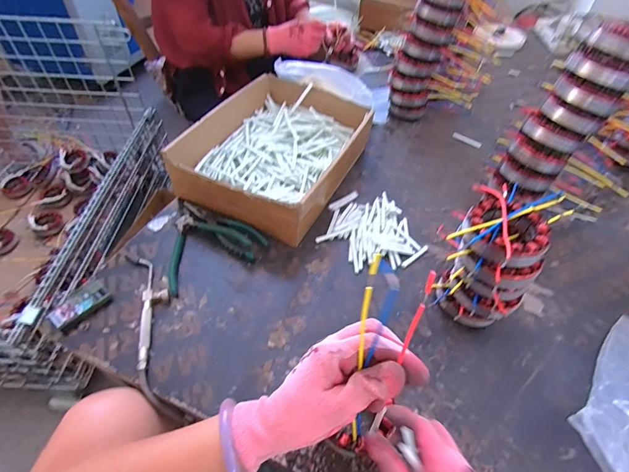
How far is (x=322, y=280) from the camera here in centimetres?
51.2

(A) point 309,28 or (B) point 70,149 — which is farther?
(B) point 70,149

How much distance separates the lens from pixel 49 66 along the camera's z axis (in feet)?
3.434

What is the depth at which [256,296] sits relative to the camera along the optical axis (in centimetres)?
49.2

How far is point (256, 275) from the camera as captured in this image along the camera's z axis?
0.512 meters

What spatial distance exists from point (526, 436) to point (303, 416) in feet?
0.952

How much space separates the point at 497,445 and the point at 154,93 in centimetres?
119.6

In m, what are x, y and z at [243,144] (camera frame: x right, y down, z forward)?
(-0.132, -0.169, 0.653)

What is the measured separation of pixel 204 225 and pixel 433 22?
1.900ft

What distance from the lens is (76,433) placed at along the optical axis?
0.324m

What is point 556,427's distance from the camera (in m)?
0.402

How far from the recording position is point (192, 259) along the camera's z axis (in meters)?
0.518

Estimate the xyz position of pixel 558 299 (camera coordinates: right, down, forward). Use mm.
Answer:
(356, 92, 517)

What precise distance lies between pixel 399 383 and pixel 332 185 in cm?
40.6

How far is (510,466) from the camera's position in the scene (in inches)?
14.69

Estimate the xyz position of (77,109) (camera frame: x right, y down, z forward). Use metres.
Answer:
(-0.815, -0.437, 1.218)

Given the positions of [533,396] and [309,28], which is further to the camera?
[309,28]

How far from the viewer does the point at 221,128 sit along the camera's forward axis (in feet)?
2.091

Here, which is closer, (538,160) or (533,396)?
(533,396)

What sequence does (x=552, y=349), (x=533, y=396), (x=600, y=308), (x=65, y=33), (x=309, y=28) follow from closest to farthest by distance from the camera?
(x=533, y=396), (x=552, y=349), (x=600, y=308), (x=309, y=28), (x=65, y=33)

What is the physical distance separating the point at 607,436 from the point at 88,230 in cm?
97.9

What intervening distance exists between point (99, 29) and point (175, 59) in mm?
205

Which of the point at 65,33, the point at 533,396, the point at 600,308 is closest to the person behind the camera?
the point at 533,396
